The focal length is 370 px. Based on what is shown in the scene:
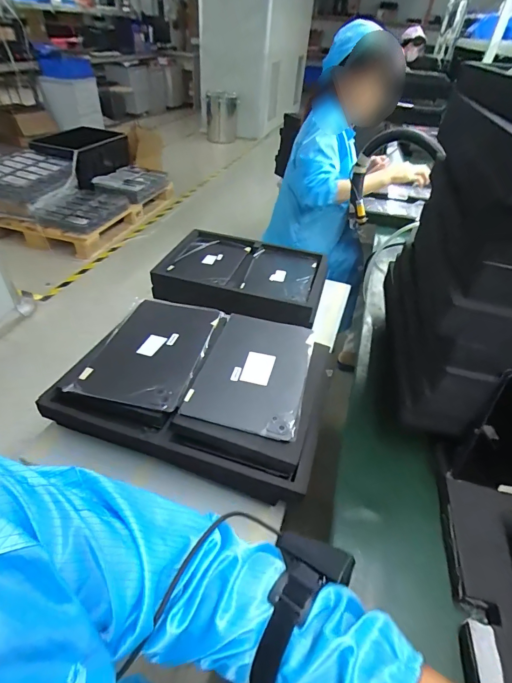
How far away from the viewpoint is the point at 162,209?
8.472 feet

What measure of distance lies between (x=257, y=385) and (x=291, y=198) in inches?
31.02

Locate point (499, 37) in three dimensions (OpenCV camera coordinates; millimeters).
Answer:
(1067, -1335, 1607)

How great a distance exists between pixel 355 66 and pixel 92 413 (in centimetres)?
129.1

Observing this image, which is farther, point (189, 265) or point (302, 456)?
point (189, 265)

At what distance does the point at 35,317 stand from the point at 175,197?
4.684ft

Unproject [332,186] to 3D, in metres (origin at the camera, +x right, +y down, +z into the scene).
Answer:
(0.225, -0.457, 1.080)

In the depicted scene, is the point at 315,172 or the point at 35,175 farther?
the point at 35,175

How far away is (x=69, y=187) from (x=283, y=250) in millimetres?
1592

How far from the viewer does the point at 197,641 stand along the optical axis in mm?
313

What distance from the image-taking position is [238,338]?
0.65 metres

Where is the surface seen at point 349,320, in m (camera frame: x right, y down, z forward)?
(0.359, -0.080, 1.408)

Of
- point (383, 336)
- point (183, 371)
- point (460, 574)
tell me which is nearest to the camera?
point (460, 574)

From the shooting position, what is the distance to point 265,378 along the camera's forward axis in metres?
0.59

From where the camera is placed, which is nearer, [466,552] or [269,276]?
[466,552]

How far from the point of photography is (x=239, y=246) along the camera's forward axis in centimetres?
107.1

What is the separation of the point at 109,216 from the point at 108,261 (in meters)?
0.26

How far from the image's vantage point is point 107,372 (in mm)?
591

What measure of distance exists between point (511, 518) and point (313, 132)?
1.03m

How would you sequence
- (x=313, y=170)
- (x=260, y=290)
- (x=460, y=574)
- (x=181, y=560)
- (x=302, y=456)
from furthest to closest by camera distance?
(x=313, y=170)
(x=260, y=290)
(x=302, y=456)
(x=460, y=574)
(x=181, y=560)

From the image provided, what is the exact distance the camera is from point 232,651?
11.77 inches

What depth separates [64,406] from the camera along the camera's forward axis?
1.790ft

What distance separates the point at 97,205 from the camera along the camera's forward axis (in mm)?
2105
